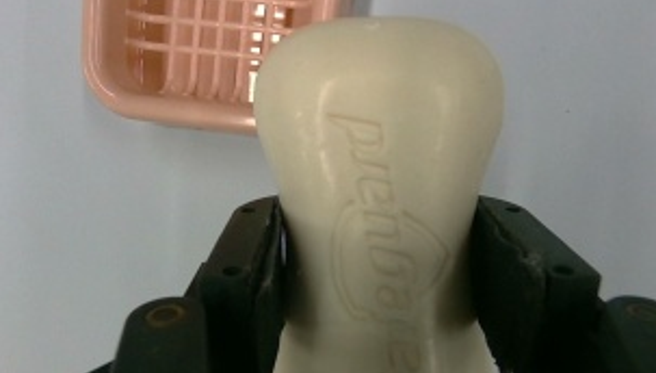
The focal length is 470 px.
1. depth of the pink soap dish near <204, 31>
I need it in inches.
6.9 in
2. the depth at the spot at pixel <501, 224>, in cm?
8.7 cm
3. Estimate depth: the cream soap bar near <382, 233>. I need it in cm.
8.4 cm
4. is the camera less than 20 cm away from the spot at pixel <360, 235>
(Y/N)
Y
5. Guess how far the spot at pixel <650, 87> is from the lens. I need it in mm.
174 mm
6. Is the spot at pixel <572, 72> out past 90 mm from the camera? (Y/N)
Y
